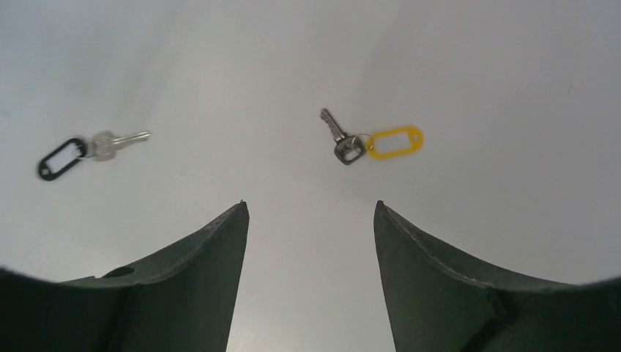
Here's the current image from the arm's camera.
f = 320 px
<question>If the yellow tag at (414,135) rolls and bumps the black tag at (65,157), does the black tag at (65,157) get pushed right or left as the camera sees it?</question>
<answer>left</answer>
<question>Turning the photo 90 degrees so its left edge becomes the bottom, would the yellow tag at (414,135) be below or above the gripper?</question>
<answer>above</answer>
